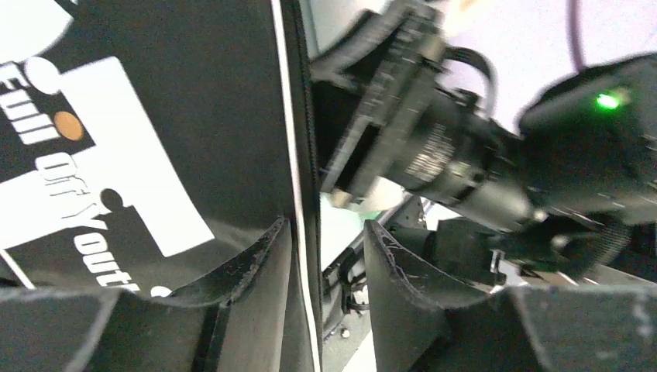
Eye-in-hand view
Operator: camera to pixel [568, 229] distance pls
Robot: Approximately 7.5 in.
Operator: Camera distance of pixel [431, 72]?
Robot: Approximately 5.5 in.
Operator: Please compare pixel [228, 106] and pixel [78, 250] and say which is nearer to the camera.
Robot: Pixel [228, 106].
